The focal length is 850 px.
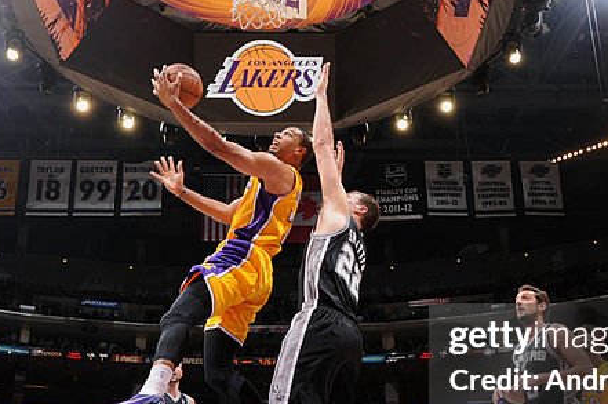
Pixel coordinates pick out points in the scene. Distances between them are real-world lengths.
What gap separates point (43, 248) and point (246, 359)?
10846 millimetres

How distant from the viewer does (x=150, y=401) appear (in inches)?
186

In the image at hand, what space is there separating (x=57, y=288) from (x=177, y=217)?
236 inches

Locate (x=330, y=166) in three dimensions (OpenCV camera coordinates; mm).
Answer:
(145, -202, 4823)

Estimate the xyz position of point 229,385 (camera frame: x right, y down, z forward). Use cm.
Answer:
(-43, 106, 494)

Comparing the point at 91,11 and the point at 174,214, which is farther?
the point at 174,214

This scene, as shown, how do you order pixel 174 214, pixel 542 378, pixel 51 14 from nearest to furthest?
pixel 542 378 < pixel 51 14 < pixel 174 214

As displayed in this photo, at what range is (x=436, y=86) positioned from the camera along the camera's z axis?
397 inches

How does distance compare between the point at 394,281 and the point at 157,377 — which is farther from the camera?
the point at 394,281

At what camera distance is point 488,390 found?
33.9 metres

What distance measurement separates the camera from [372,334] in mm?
36059

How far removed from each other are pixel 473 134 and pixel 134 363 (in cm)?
1678

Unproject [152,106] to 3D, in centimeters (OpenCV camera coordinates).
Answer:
(-188, -118, 1053)

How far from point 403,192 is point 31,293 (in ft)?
59.2

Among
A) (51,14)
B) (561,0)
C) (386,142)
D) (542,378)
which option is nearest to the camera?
(542,378)

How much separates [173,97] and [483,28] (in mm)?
6002

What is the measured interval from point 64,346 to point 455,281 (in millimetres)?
16979

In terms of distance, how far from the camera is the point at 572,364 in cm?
644

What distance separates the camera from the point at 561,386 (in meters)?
6.51

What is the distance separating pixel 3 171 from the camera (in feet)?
87.6

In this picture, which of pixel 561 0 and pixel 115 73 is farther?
pixel 561 0

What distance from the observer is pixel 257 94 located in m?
10.2

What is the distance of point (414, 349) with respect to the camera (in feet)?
119
